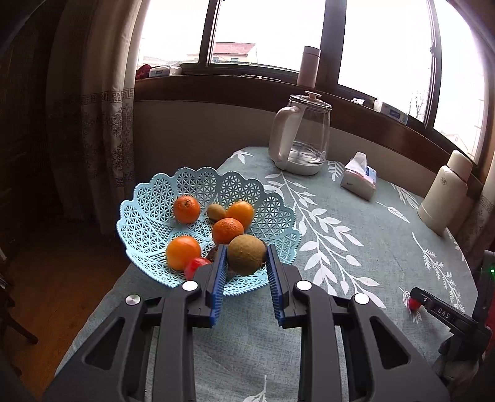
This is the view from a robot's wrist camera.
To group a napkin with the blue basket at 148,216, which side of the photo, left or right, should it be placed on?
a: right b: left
b: left
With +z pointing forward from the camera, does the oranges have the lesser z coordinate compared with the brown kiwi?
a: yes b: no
b: no
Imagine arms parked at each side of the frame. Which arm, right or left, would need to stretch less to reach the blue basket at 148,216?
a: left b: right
a: left
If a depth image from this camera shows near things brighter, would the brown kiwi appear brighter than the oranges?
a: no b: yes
b: yes
